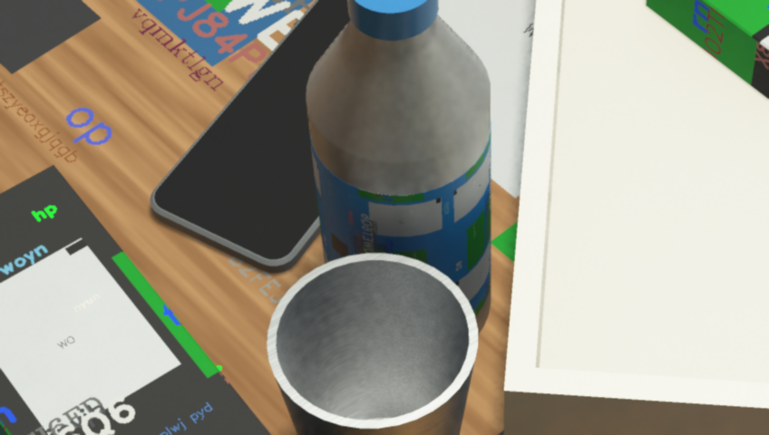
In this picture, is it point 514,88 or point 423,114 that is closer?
point 423,114

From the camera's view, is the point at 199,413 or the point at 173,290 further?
the point at 173,290

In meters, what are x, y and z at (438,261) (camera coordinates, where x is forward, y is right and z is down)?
(0.709, 0.020, 0.016)

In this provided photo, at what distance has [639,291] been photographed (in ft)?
2.535

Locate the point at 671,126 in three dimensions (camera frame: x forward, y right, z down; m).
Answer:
(0.824, 0.121, -0.038)

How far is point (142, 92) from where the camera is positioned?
0.853 m

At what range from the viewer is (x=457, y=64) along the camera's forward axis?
0.660m

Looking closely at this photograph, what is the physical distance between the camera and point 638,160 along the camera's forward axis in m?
0.813

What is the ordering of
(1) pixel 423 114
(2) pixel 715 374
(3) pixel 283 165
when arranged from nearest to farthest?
(1) pixel 423 114 → (2) pixel 715 374 → (3) pixel 283 165

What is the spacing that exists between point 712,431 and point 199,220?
0.782 feet

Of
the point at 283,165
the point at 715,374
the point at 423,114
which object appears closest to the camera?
the point at 423,114

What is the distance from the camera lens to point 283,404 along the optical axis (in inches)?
29.57

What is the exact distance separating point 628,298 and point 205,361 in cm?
18.3

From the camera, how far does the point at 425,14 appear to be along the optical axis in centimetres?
63.5

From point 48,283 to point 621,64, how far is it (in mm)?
280

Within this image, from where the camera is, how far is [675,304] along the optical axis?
0.768 metres

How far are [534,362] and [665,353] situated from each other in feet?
0.337

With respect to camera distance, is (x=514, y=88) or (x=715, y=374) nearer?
(x=715, y=374)

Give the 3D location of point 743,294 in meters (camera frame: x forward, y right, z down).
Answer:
(0.769, 0.141, 0.031)

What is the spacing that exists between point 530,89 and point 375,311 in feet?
0.365

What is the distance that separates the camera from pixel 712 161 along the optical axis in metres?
0.811

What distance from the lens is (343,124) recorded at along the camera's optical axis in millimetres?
662

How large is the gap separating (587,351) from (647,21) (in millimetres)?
178
